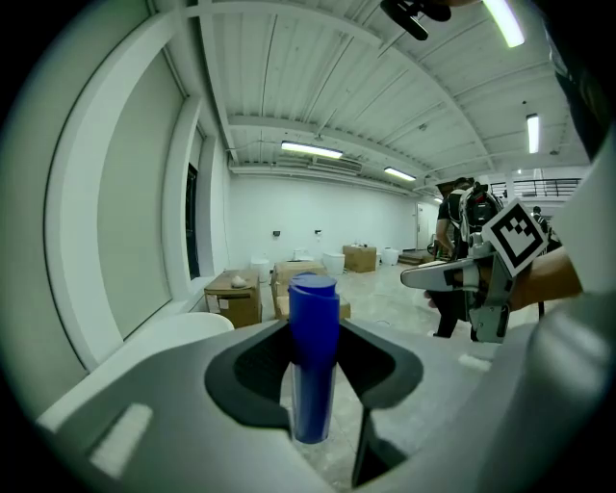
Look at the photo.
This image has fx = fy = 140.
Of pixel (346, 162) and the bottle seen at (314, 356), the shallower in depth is the bottle seen at (314, 356).
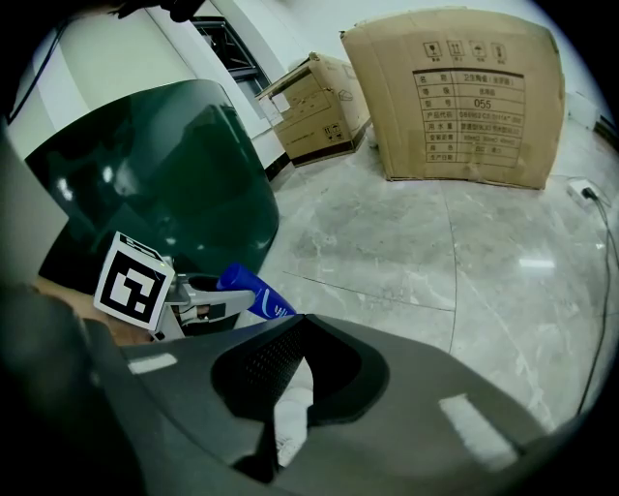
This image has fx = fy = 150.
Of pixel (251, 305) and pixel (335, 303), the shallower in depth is pixel (251, 305).
